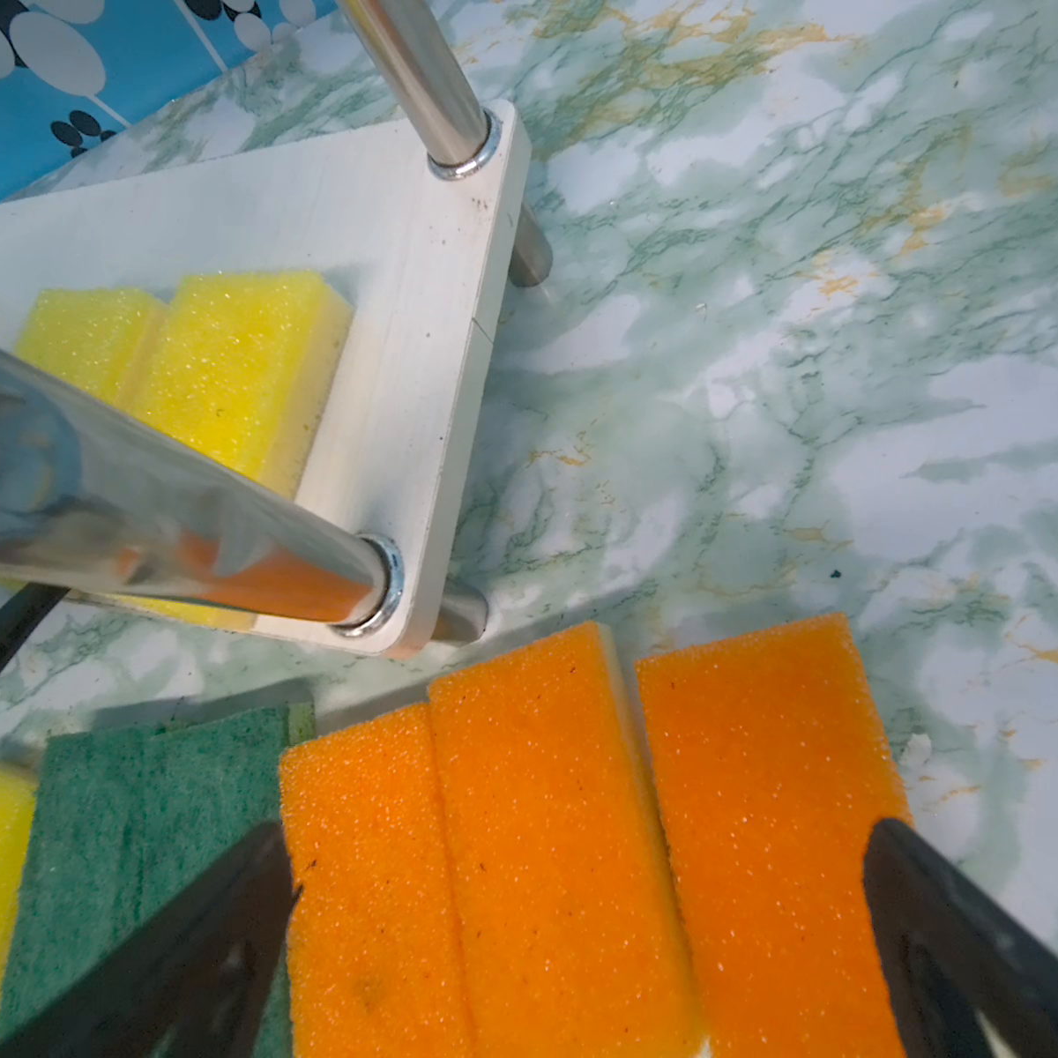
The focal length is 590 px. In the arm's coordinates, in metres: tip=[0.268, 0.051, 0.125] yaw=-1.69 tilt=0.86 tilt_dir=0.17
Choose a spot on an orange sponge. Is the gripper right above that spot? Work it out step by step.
Orange sponge: pixel (577, 967)
Where the gripper would land: (668, 799)
Error right in the picture ~ -0.029 m
Error up in the picture ~ -0.043 m
Picture right, in the arm's axes = (cos(yaw), sin(yaw)) = (cos(-1.69), sin(-1.69)) = (-0.119, -0.993)
Picture up, in the arm's axes = (-sin(yaw), cos(yaw)) = (0.993, -0.119)
Move = error right * picture right + error up * picture up = -0.029 * (-0.119, -0.993) + (-0.043) * (0.993, -0.119) = (-0.039, 0.034) m
Target = tip + move = (0.268, 0.051) + (-0.039, 0.034) = (0.229, 0.085) m
Length of the move = sqrt((-0.039)**2 + 0.034**2) = 0.052 m
Lined up (within 0.02 m)? 0.052 >= 0.02, so no
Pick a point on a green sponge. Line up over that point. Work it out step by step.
Green sponge: pixel (149, 799)
Where the gripper would land: (668, 799)
Error right in the picture ~ -0.218 m
Error up in the picture ~ -0.005 m
Picture right, in the arm's axes = (cos(yaw), sin(yaw)) = (cos(-1.69), sin(-1.69)) = (-0.119, -0.993)
Picture up, in the arm's axes = (-sin(yaw), cos(yaw)) = (0.993, -0.119)
Move = error right * picture right + error up * picture up = -0.218 * (-0.119, -0.993) + (-0.005) * (0.993, -0.119) = (0.021, 0.217) m
Target = tip + move = (0.268, 0.051) + (0.021, 0.217) = (0.289, 0.268) m
Length of the move = sqrt(0.021**2 + 0.217**2) = 0.218 m
Lined up already (within 0.02 m)? 0.218 >= 0.02, so no
